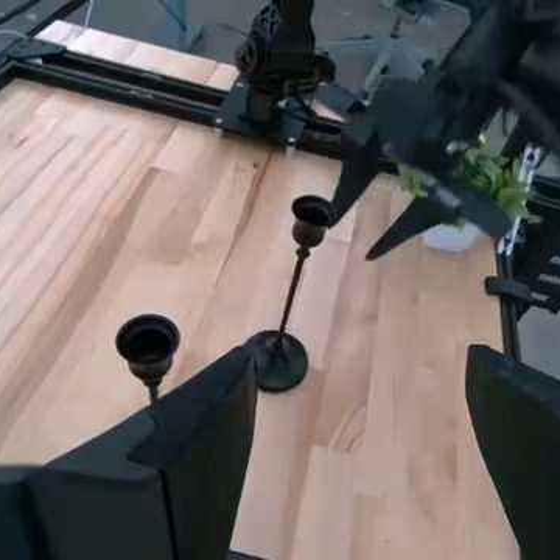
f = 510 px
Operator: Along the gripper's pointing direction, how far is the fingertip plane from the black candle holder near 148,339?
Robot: The black candle holder near 148,339 is 0.152 m ahead.
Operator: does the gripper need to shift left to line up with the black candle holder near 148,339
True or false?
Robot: true
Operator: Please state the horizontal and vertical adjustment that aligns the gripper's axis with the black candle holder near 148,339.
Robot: The gripper should go 0.105 m left and 0.067 m down.
